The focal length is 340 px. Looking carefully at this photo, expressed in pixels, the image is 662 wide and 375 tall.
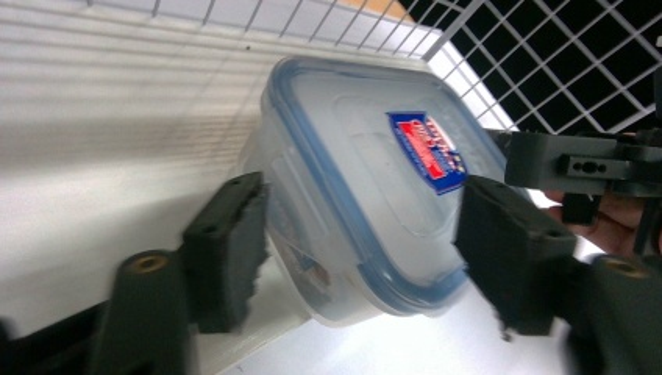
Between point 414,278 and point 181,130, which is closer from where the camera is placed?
point 414,278

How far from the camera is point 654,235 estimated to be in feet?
0.514

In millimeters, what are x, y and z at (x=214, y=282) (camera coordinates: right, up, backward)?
(-22, -18, -65)

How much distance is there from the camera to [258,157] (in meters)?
0.101

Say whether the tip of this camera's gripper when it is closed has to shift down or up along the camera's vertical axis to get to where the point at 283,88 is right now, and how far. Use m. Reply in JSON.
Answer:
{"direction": "up", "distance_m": 0.037}

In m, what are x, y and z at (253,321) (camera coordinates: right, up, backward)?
(-0.027, -0.046, -0.116)

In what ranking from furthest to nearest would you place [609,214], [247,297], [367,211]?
[609,214] → [367,211] → [247,297]

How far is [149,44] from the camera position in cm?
15.3

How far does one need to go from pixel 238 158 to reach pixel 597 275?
0.126m

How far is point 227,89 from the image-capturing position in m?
0.165

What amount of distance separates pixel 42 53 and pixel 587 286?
179 mm

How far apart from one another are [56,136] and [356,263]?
10.6 cm

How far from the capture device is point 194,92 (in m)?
0.153

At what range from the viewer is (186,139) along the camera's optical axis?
0.138 metres

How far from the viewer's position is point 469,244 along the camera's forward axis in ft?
0.296

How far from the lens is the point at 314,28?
0.250 meters

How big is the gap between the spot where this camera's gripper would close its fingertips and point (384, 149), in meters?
0.024

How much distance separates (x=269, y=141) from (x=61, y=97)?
0.275 feet

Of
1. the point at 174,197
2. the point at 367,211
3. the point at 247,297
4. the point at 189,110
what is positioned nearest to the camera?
the point at 247,297

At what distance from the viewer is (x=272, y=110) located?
0.095 meters

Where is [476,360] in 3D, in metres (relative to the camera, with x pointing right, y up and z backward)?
(0.079, -0.094, -0.183)

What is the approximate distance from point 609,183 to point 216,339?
0.169m

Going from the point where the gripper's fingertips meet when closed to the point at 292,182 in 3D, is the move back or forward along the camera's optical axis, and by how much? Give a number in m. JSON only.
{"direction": "back", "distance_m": 0.024}

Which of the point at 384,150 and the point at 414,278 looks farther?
the point at 384,150

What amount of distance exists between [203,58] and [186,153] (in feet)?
0.201

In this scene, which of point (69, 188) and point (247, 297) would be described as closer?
point (247, 297)

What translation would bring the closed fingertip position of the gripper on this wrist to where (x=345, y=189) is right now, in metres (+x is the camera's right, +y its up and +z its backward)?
(-0.005, 0.007, 0.016)
